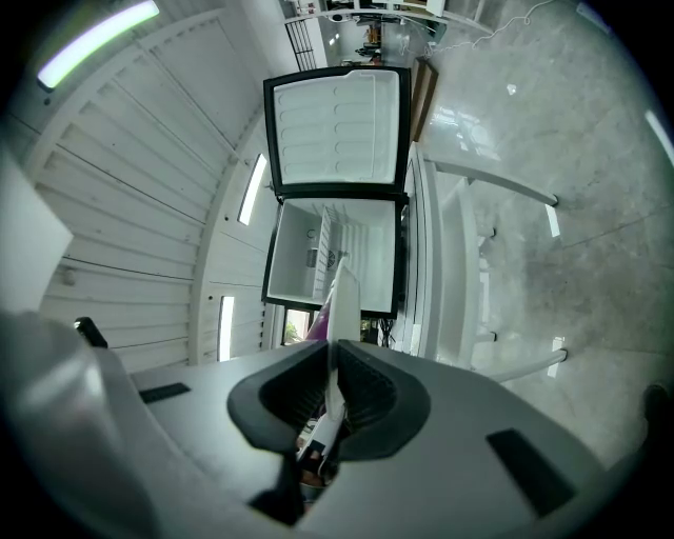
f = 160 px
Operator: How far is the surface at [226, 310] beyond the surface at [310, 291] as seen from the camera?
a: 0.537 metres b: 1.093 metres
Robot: b
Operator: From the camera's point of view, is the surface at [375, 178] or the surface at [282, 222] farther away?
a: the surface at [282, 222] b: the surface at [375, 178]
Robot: a
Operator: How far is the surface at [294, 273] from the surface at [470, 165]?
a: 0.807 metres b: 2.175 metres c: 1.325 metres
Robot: a
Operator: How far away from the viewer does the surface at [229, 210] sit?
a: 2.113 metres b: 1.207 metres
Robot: a
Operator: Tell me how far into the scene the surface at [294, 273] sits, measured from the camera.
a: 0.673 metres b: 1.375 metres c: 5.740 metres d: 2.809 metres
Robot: a
